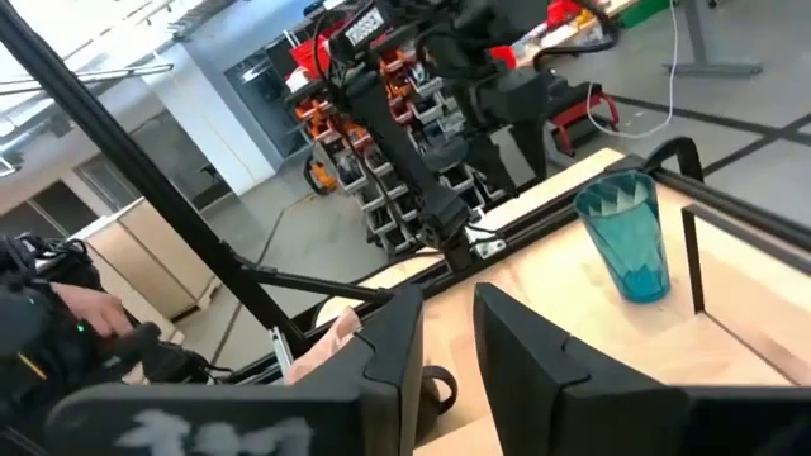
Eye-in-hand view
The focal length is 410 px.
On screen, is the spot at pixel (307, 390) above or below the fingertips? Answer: below
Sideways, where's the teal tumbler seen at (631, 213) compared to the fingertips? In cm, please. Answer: 24.2 centimetres right
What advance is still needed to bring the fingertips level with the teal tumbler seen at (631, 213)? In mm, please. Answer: 344 millimetres
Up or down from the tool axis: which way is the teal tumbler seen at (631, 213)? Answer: down
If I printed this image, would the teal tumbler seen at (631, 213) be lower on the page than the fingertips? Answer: no
